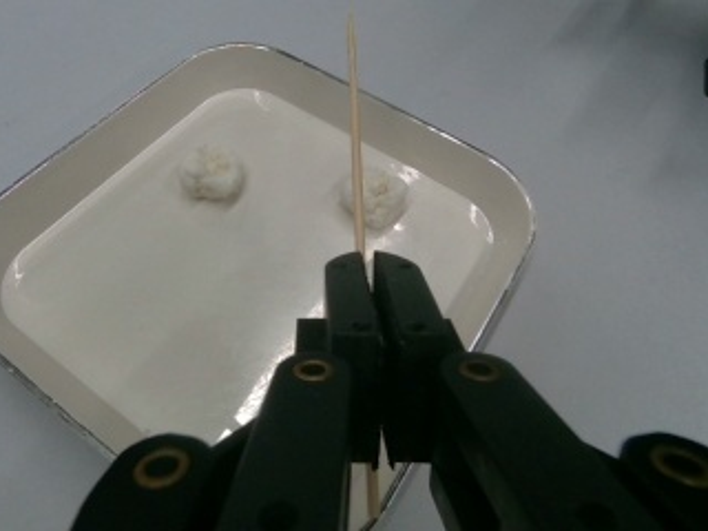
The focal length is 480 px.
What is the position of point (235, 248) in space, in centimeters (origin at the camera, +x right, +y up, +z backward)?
(-4.2, 0.6, -16.7)

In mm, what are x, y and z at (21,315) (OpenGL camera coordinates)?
(-107, -16, -146)

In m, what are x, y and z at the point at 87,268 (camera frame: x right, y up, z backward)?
(-0.091, -0.001, -0.157)

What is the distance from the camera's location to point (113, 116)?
0.169m

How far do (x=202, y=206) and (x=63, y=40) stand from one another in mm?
123

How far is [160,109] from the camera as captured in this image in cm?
18.4

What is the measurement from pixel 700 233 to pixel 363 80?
15.2cm

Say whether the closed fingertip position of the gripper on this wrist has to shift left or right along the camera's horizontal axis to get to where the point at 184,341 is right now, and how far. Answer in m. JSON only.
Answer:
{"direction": "left", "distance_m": 0.055}

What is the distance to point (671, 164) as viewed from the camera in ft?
0.706

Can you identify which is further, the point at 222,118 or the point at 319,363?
the point at 222,118

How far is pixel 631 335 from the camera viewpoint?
0.170 m

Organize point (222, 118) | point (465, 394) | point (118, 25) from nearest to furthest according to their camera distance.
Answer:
point (465, 394) → point (222, 118) → point (118, 25)

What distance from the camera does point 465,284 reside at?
17.1 cm

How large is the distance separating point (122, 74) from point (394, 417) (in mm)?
203

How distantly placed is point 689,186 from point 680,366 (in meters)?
0.085

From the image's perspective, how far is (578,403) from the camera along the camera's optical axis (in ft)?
0.511

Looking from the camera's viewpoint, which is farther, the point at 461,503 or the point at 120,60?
the point at 120,60

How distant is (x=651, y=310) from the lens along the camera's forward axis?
0.177m

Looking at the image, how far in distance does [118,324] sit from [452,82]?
179mm

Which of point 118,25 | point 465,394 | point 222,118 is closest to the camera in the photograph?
point 465,394

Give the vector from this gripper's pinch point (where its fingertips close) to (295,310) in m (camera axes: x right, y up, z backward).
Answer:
(-0.021, -0.007, -0.044)

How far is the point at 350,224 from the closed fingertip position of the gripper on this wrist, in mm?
67

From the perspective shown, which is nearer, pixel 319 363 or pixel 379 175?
pixel 319 363

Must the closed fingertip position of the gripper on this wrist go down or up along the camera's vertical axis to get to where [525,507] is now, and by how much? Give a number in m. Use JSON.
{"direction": "down", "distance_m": 0.017}

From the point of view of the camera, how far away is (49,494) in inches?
4.88

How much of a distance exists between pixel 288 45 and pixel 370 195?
108mm

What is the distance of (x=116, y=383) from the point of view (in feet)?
0.457
